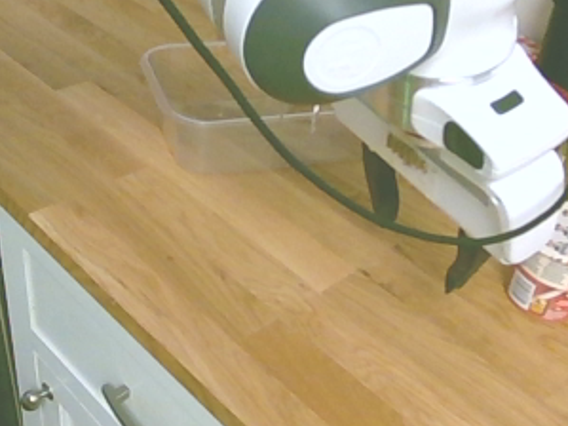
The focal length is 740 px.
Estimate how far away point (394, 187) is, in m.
0.60
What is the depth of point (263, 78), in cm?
37.5
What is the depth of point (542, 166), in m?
0.44
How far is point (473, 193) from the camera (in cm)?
47.2
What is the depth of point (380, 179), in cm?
58.9
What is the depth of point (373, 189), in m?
0.61
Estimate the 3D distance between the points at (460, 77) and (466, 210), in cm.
10.2
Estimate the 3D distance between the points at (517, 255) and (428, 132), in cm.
9.7
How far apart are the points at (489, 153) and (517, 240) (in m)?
0.07
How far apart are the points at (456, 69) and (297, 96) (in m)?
0.10
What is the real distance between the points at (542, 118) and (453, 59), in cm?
6.3
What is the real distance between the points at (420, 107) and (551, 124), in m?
0.07
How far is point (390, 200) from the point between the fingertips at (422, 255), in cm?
5.3
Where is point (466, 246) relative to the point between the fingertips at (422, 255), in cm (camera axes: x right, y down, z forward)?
0.9, -1.2, -9.1
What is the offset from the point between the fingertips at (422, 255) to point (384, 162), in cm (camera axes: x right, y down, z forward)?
-3.9, -7.4, -3.9
